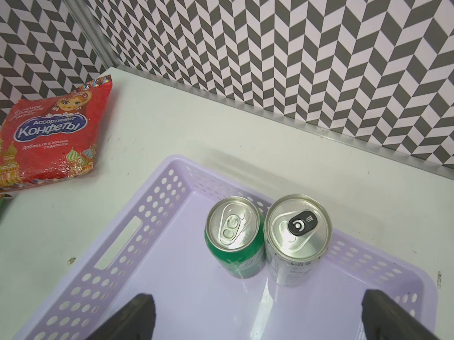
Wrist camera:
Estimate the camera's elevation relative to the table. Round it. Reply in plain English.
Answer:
The camera is 32 centimeters above the table.
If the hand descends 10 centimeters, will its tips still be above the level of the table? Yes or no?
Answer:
yes
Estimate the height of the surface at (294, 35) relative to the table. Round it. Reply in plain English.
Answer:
Measured up from the table, the surface at (294, 35) is at 15 centimeters.
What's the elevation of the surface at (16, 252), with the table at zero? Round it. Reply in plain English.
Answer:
Relative to the table, the height of the surface at (16, 252) is 0 centimeters.
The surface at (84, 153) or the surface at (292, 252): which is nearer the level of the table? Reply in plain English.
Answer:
The one that's lower is the surface at (84, 153).
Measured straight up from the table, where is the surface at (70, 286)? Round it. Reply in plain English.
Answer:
The surface at (70, 286) is 7 centimeters above the table.
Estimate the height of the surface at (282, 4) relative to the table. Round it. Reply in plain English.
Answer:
The surface at (282, 4) is 18 centimeters above the table.
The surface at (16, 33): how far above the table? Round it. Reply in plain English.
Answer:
Relative to the table, the height of the surface at (16, 33) is 13 centimeters.
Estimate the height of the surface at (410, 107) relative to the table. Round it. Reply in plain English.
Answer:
The surface at (410, 107) is 8 centimeters above the table.
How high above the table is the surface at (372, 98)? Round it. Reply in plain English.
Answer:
Relative to the table, the height of the surface at (372, 98) is 8 centimeters.
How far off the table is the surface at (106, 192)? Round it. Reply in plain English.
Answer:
The surface at (106, 192) is 0 centimeters above the table.
